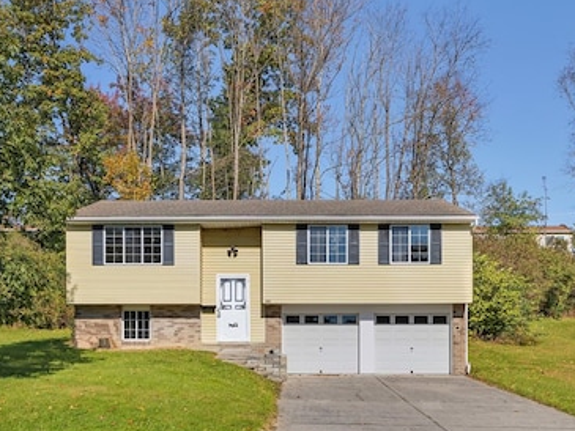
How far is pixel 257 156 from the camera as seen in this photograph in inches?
1563

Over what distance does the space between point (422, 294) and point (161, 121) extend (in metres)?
21.3

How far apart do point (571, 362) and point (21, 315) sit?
18.9 metres

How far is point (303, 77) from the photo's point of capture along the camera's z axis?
3673 centimetres

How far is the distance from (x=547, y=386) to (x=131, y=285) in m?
12.4

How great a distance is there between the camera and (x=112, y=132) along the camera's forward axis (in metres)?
38.7

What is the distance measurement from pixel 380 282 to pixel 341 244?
66.5 inches

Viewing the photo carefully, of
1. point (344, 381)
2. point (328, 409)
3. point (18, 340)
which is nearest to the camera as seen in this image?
point (328, 409)

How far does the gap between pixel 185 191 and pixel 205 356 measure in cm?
1925

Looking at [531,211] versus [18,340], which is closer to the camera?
[18,340]

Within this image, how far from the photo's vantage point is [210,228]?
23.8 m

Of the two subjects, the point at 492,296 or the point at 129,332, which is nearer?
the point at 129,332

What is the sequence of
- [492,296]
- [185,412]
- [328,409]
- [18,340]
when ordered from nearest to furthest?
[185,412]
[328,409]
[18,340]
[492,296]

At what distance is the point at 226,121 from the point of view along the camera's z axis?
39084mm

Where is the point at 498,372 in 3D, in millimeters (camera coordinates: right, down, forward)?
(6421, 4756, 22217)

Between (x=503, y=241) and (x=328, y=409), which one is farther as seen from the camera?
(x=503, y=241)

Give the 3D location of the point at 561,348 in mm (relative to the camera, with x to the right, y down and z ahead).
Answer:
(11594, 5614, 30842)

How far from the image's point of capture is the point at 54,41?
3288cm

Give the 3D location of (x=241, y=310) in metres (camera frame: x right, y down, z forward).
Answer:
(-1.48, 3.08, 23.57)

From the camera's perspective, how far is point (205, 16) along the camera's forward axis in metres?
36.0

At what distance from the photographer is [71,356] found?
2053cm

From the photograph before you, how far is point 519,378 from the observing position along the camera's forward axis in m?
20.7

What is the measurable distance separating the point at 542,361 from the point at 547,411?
1102cm
